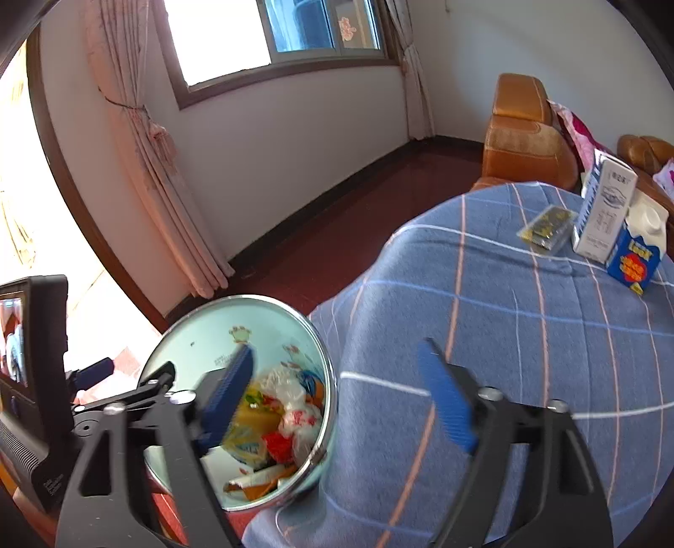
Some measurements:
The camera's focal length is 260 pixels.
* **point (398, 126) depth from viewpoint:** 194.3 cm
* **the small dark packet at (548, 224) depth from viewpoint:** 24.1 cm
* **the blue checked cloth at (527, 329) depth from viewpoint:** 17.4 cm
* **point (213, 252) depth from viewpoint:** 98.7 cm
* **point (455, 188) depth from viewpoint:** 161.4 cm
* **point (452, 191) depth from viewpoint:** 159.8 cm
